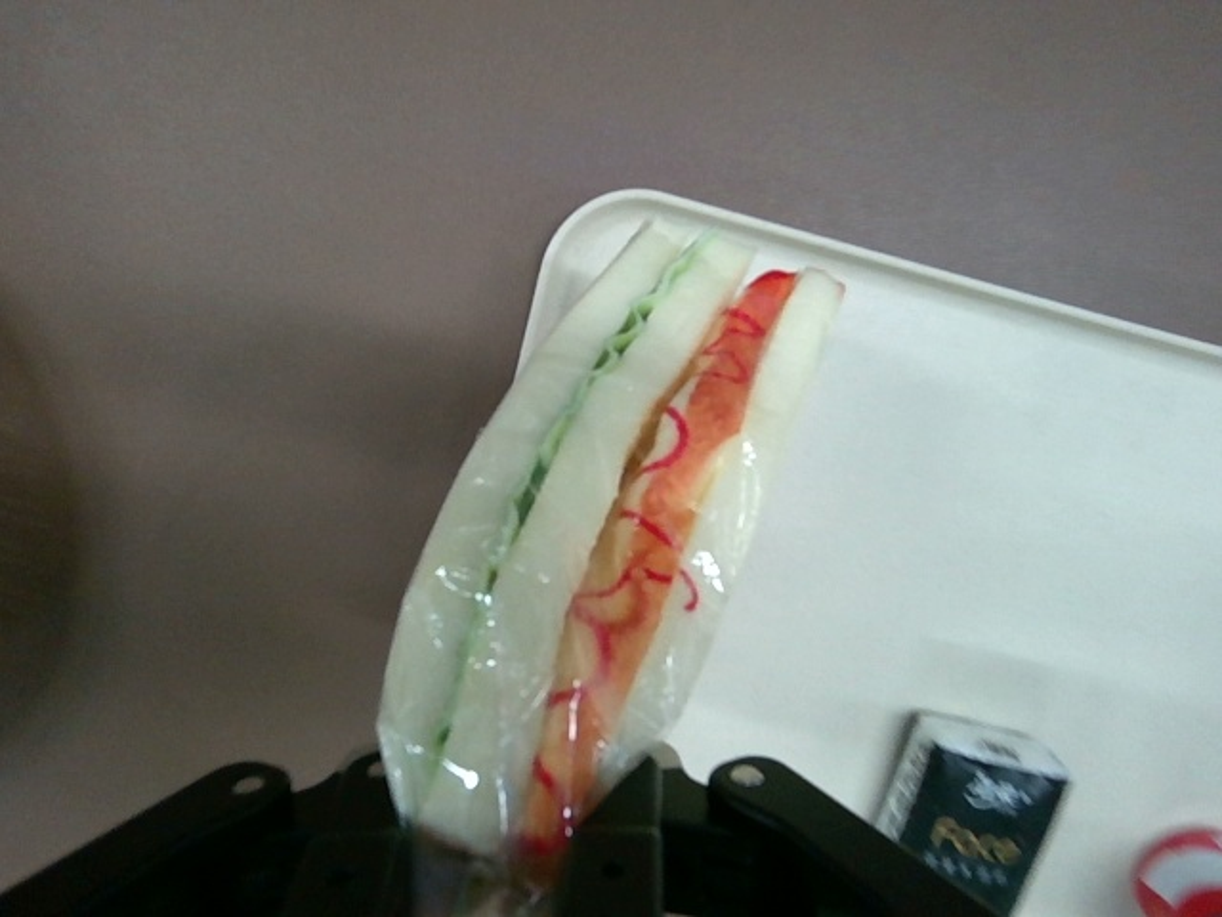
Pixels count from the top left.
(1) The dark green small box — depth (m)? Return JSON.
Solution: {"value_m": 0.288}
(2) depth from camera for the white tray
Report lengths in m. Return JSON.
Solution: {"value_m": 0.283}
